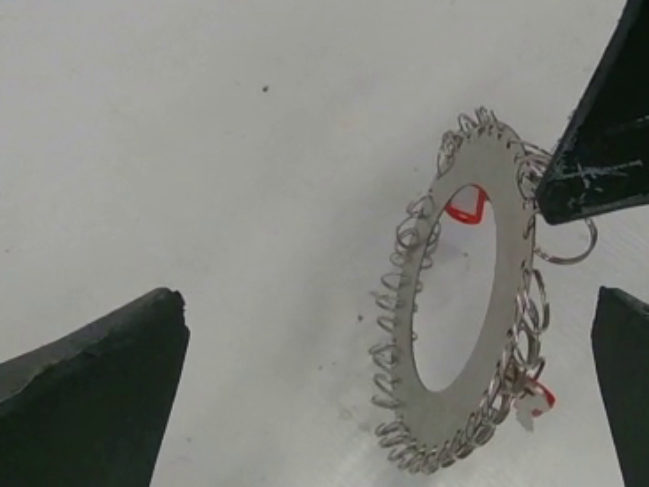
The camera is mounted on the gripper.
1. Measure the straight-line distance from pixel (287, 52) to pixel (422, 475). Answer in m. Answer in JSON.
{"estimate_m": 0.282}
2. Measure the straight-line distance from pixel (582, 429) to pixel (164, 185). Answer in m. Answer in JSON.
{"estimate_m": 0.279}
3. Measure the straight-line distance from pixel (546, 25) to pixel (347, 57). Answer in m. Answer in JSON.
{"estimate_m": 0.142}
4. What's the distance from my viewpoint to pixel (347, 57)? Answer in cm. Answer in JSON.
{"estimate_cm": 46.6}
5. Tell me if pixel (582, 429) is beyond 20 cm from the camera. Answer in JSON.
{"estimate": true}
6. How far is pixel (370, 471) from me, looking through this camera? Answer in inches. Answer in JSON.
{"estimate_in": 14.2}
